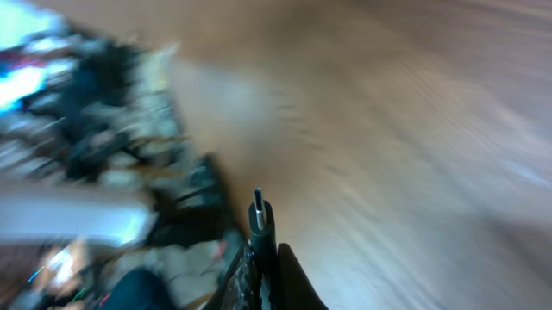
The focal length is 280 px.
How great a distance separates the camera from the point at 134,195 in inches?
14.60

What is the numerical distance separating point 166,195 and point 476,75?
400 millimetres

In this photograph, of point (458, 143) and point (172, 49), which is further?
point (172, 49)

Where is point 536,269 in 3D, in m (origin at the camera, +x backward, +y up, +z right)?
(-0.224, -0.093, 0.212)

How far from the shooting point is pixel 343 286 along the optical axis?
0.344 m

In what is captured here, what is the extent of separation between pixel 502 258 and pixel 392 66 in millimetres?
219

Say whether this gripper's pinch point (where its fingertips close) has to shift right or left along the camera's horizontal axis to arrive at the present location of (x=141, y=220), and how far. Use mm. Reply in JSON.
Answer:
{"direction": "left", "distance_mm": 175}

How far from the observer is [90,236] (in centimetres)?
33.8

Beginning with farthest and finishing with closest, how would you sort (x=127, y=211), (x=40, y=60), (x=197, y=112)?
(x=40, y=60) > (x=197, y=112) > (x=127, y=211)

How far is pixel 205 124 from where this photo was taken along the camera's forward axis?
62.0 centimetres

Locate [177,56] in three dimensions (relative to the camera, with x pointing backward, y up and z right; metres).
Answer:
(-0.764, 0.268, -0.264)

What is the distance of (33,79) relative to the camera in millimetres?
2178

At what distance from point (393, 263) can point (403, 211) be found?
59 mm

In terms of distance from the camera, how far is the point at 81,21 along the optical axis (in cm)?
64.6

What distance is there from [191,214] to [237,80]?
0.275 m

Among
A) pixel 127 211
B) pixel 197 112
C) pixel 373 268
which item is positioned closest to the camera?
pixel 373 268

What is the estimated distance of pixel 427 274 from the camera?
0.917ft

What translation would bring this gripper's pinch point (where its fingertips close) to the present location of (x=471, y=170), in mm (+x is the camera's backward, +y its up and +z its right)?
(-166, 19, 186)

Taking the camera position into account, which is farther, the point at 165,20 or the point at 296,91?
the point at 165,20

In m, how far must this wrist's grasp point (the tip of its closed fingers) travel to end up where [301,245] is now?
0.320

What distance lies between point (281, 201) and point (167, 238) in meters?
0.175

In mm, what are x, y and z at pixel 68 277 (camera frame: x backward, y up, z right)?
(-1329, -596, -984)

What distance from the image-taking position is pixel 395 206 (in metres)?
0.309

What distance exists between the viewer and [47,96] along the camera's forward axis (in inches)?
81.87

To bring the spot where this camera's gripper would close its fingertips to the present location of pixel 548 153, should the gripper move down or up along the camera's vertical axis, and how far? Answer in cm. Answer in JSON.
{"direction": "up", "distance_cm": 3.5}

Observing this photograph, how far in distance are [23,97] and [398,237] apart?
271.0 centimetres

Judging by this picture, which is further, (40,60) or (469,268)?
(40,60)
